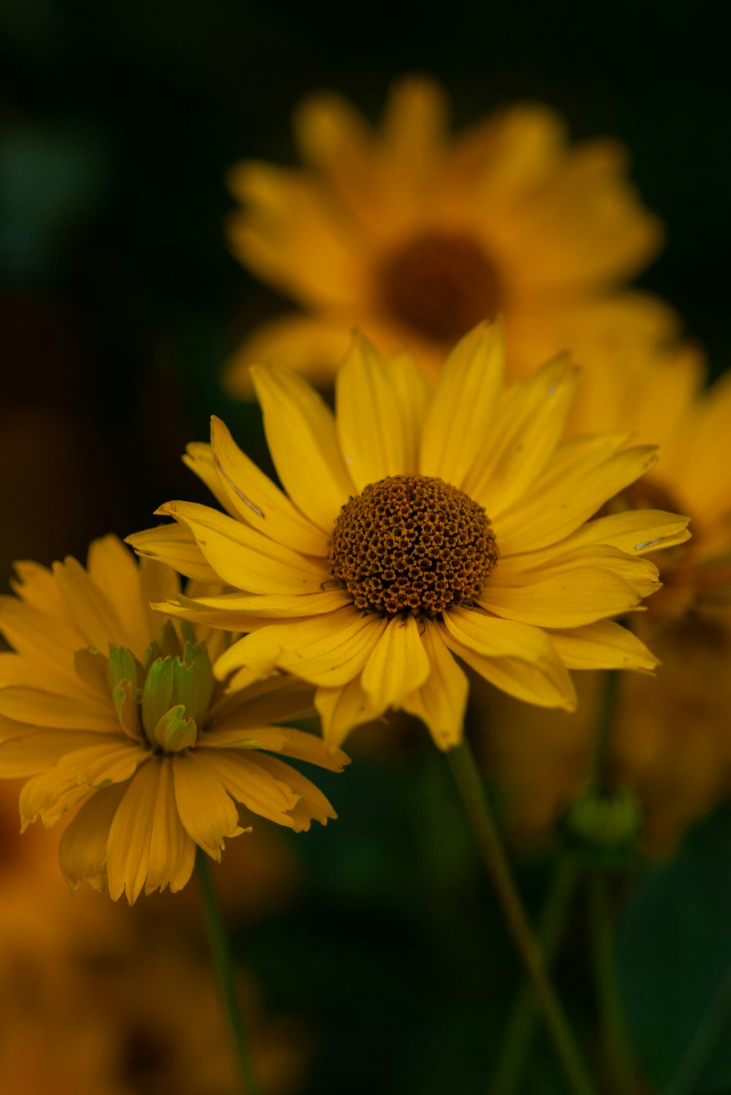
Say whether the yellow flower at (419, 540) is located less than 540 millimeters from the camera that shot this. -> yep
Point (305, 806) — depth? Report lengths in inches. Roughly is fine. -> roughly 8 inches
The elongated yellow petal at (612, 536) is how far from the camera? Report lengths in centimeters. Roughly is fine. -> roughly 22 centimeters
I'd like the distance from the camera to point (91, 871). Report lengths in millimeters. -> roughly 206 millimeters
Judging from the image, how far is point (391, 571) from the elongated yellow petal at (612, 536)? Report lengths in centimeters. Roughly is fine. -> roughly 3 centimeters
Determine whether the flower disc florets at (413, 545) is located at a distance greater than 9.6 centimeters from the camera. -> yep
